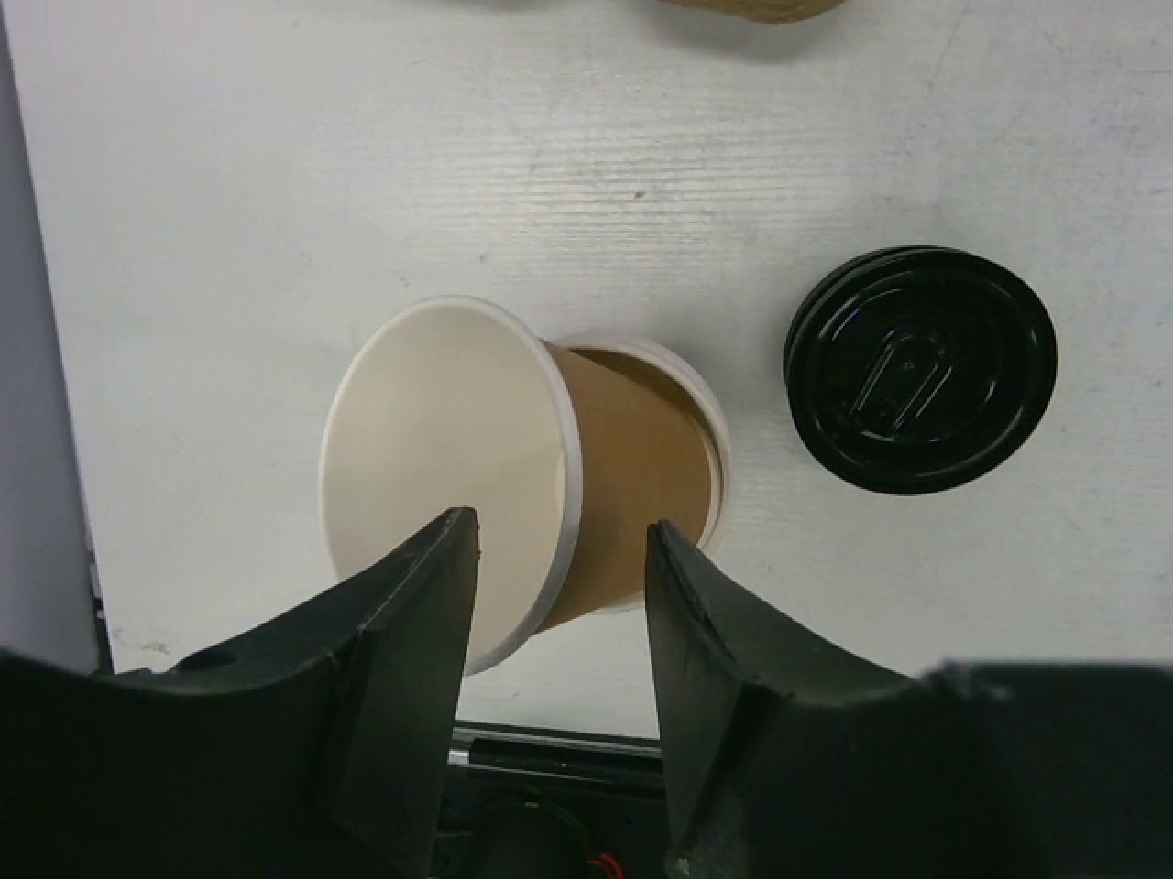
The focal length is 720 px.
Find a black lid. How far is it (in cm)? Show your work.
Pixel: (922, 358)
Opposite edges: (785, 370), (1056, 370)
Size in the image = 1056 - 785 = 271 px
Actual size ≈ 9.1 cm
Depth = focal length × actual size / size in the image = 720 × 9.1 / 271 = 24.2 cm
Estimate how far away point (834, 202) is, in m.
0.300
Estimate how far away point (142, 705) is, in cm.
4.2
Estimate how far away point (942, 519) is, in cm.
32.5
